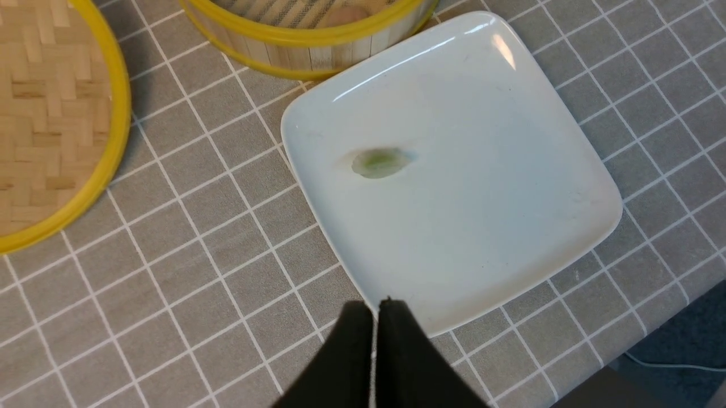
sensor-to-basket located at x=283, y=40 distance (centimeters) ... 40
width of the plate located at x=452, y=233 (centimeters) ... 24
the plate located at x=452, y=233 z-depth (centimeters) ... 44
